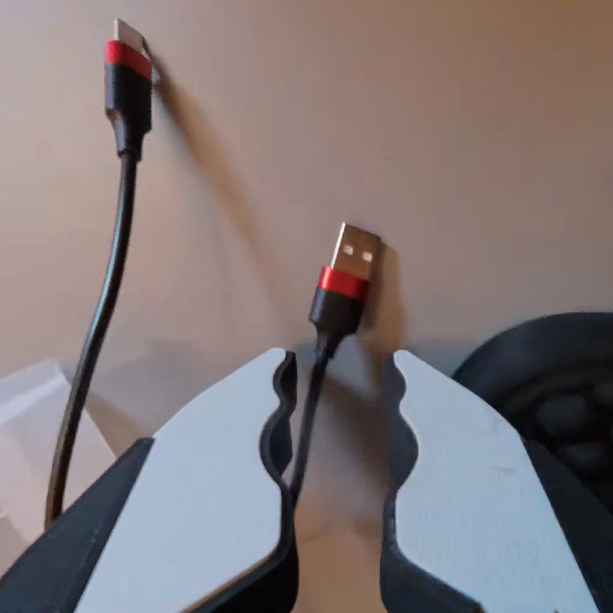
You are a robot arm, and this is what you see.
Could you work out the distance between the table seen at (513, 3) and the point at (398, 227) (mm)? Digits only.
56
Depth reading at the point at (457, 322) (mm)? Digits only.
143
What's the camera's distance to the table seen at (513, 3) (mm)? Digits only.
125
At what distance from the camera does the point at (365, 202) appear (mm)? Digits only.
139
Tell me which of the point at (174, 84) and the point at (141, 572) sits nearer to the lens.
point at (141, 572)
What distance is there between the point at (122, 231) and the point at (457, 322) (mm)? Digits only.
94
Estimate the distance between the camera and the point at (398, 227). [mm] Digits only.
139
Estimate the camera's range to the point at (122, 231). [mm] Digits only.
125
